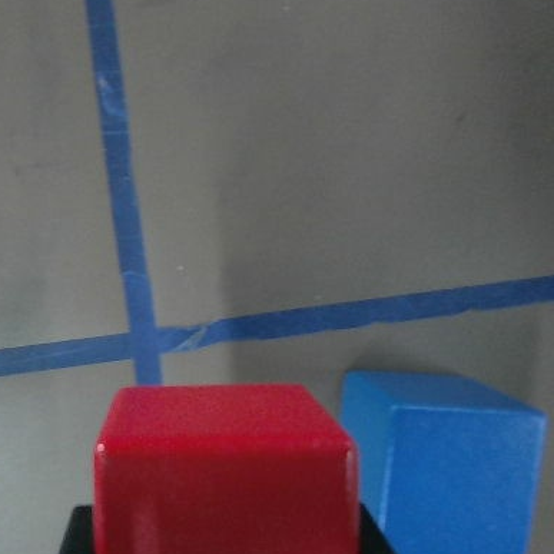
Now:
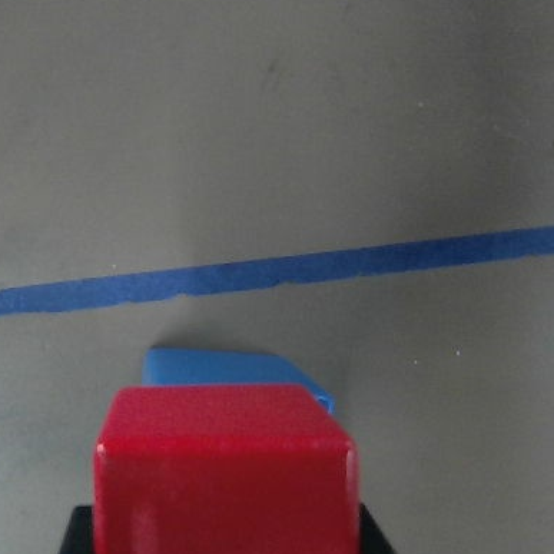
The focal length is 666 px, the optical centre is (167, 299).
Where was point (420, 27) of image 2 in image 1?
out of view
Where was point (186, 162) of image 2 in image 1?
[383, 204]
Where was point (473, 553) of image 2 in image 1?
out of view
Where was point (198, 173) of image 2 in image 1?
[393, 214]
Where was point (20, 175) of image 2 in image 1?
[238, 219]
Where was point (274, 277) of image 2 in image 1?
[460, 304]
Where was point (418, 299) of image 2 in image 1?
out of view
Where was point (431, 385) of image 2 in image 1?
out of view
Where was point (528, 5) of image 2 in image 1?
out of view
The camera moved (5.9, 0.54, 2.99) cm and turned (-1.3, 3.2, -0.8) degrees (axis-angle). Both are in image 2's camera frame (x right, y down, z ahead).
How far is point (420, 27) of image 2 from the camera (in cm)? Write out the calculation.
In image 1: out of view, so can't triangulate
Depth ≈ 21.4 cm
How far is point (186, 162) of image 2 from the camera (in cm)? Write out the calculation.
In image 1: (383, 204)
Lens distortion: small
Corrected for the turn = (383, 204) rotated by (1.3, -3.2, 0.8) degrees = (345, 193)
Parallax in x = 345 − 186 = 159 px
Pixels from centre = 345 − 167 = 178 px
Depth = (focal length × move right − pixels from centre × move ahead) / parallax = (666 × 5.9 − 178 × 2.99) / 159 = (3929.4 − 532.22) / 159 = 3397.18 / 159 = 21.4 cm
